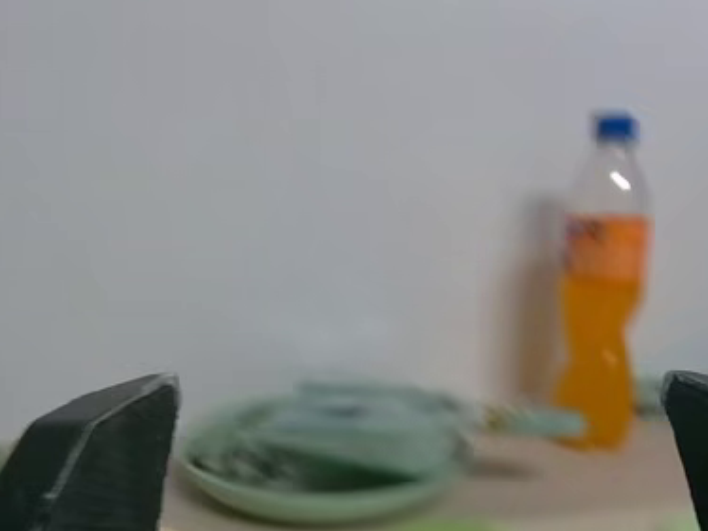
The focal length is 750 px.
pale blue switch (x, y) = not in frame
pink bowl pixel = no pink bowl in view
pixel of the bottle = (603, 284)
